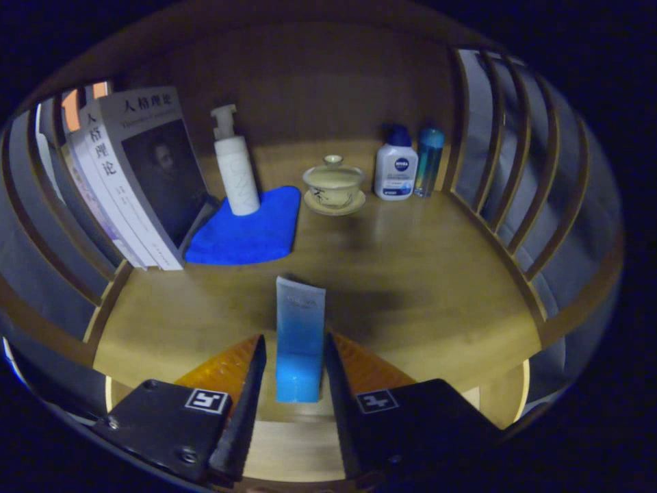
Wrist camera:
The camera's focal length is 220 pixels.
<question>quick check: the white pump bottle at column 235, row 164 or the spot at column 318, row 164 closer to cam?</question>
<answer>white pump bottle at column 235, row 164</answer>
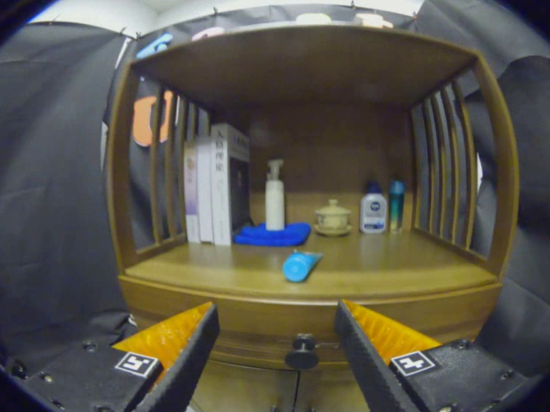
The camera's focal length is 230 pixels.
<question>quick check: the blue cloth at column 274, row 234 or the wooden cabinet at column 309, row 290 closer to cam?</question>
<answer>wooden cabinet</answer>
